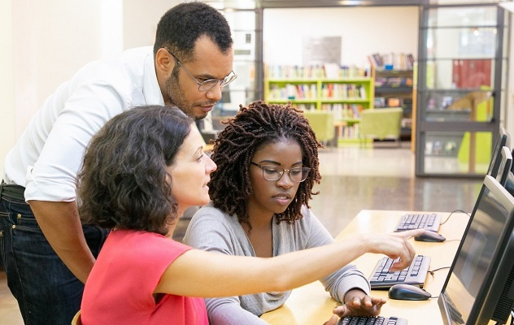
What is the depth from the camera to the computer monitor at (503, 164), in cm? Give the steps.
Opposite edges: (508, 147), (501, 185)
Actual size parallel to the image plane ≈ 11.0 cm
Apparent size = √((508 − 501)² + (185 − 147)²) = 39 px
Focal length ≈ 730 px
Depth = focal length × actual size / apparent size = 730 × 11.0 / 39 = 205.9 cm
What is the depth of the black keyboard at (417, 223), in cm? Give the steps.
Opposite edges: (398, 222), (440, 223)
Actual size parallel to the image plane ≈ 19.3 cm
Apparent size = √((440 − 398)² + (223 − 222)²) = 42 px
Depth = focal length × actual size / apparent size = 730 × 19.3 / 42 = 335.5 cm
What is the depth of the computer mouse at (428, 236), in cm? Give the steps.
Opposite edges: (414, 237), (445, 239)
Actual size parallel to the image plane ≈ 12.7 cm
Apparent size = √((445 − 414)² + (239 − 237)²) = 31 px
Depth = focal length × actual size / apparent size = 730 × 12.7 / 31 = 299.1 cm
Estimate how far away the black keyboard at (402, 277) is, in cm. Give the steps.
Opposite edges: (371, 273), (428, 271)
Actual size parallel to the image plane ≈ 18.1 cm
Apparent size = √((428 − 371)² + (273 − 271)²) = 57 px
Depth = focal length × actual size / apparent size = 730 × 18.1 / 57 = 231.8 cm
